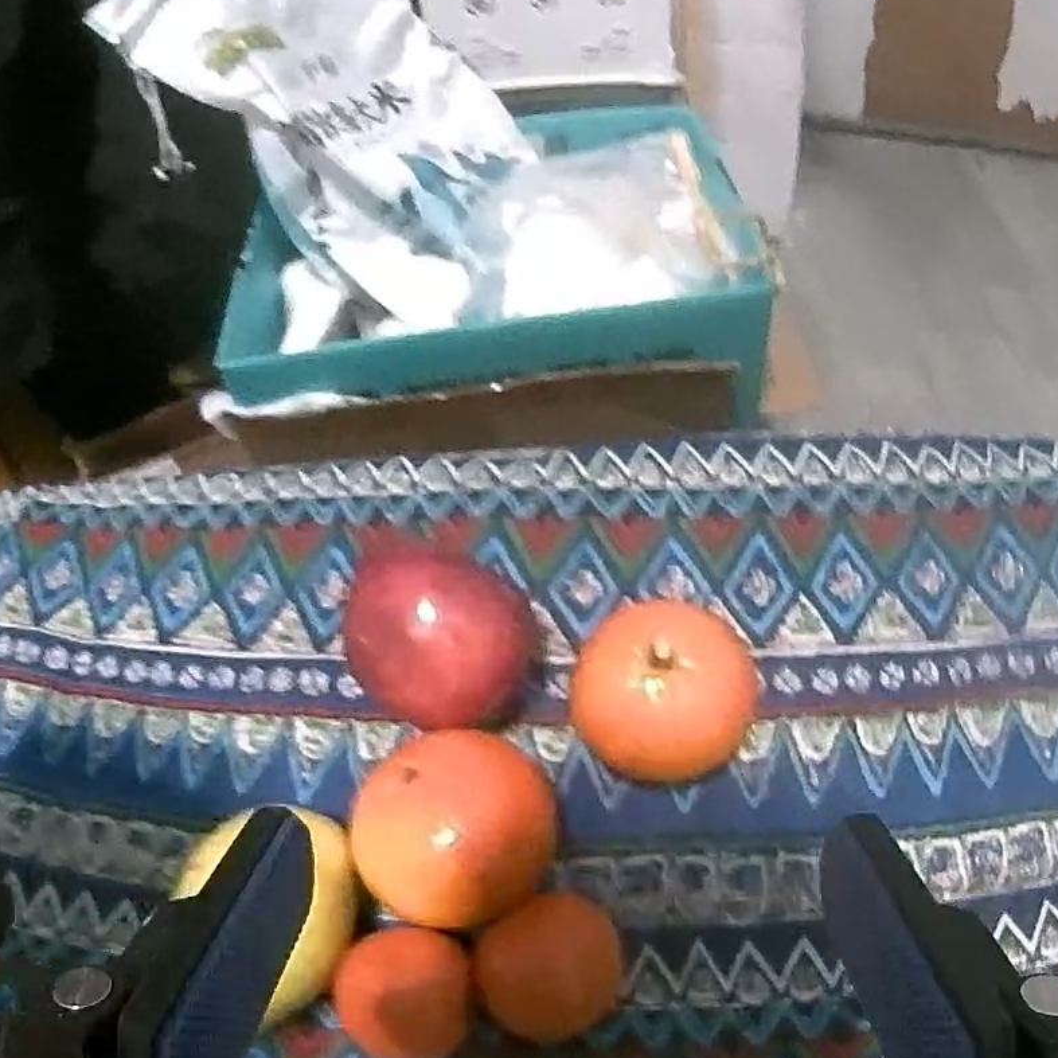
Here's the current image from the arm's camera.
> With scissors working down from the picture's top, which of the red apple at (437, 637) or the orange at (549, 965) do they reach first?
(a) the red apple (b) the orange
(a)
> If you index the photo as a matrix with rows counted from the top, does the red apple sit in a later row than the orange at (549, 965)?
(a) yes (b) no
(b)
